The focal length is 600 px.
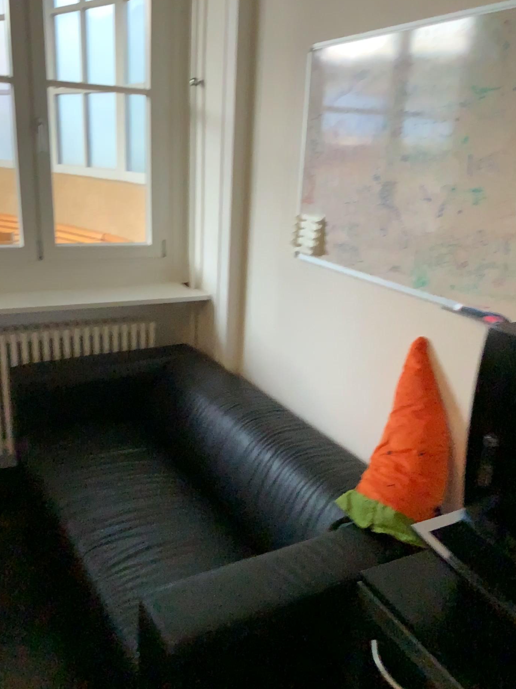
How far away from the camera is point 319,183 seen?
2060mm

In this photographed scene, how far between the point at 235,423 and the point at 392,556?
90 cm

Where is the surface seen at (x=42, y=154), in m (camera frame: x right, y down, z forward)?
(-0.97, -0.85, 2.66)

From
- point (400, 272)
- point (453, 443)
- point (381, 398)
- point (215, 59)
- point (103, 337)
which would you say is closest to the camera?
point (453, 443)

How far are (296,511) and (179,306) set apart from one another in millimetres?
1518

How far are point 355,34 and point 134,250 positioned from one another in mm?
1630

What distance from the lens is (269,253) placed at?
245cm

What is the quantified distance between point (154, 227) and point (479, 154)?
243 centimetres

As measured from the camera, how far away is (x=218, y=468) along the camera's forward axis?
2.22m

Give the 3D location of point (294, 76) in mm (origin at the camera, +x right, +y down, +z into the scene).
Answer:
(131, -970, 2155)

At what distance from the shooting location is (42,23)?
8.35 ft

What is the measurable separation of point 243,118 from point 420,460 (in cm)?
159

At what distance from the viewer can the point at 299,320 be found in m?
2.28

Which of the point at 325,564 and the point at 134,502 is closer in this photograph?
the point at 325,564

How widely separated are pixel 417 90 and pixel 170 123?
2012 millimetres

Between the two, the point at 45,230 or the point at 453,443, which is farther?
the point at 45,230

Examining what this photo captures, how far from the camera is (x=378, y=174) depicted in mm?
1768

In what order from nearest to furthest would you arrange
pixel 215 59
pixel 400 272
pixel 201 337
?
pixel 400 272 < pixel 215 59 < pixel 201 337

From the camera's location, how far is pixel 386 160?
1729 millimetres

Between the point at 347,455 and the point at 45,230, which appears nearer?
the point at 347,455

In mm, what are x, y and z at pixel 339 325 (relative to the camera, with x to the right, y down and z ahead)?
(279, -64, 2059)

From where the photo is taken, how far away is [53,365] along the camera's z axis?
2703 millimetres

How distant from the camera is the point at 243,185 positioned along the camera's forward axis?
2.50 m
